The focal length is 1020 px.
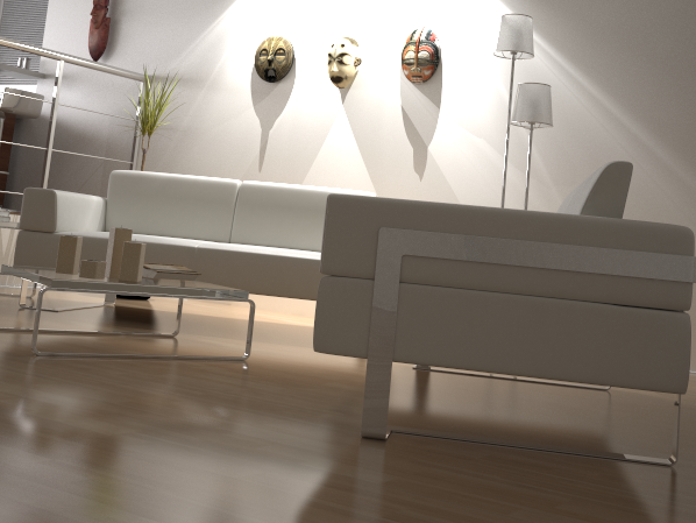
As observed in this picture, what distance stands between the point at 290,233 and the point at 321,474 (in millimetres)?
3281

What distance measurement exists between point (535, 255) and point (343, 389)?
1060mm

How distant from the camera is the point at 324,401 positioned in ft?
10.0

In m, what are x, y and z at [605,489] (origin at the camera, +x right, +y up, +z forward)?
(0.54, -0.47, 2.24)

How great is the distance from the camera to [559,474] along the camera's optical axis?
2.35 metres

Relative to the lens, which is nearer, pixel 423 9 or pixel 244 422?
pixel 244 422

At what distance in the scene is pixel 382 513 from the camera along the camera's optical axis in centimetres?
187

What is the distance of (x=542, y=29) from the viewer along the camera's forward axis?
5.50 metres

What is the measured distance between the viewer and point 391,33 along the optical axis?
604cm

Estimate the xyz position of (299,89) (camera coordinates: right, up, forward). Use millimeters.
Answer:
(-308, 1089, 6397)

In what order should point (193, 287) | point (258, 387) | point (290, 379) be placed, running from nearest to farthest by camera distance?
point (258, 387), point (290, 379), point (193, 287)

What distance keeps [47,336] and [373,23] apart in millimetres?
3024

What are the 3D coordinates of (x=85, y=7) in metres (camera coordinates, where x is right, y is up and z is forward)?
(-1.99, 1.91, 7.52)

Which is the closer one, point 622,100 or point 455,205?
point 455,205

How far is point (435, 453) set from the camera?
245 cm

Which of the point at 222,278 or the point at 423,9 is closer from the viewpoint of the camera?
the point at 222,278

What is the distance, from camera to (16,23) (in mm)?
8158

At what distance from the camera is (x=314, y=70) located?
20.8 ft

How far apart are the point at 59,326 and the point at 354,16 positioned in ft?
9.29

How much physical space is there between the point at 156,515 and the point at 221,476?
31 cm

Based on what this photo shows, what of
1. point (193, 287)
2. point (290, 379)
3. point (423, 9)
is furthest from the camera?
point (423, 9)

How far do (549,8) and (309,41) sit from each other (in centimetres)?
163

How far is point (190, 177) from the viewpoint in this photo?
5.50m
